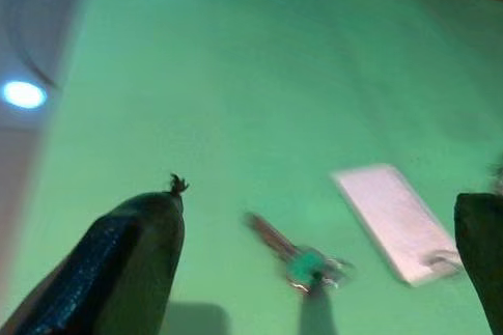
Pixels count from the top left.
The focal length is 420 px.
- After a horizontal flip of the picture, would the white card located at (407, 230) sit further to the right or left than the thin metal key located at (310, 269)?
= left
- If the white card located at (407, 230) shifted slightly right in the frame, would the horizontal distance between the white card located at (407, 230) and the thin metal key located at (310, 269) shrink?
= no
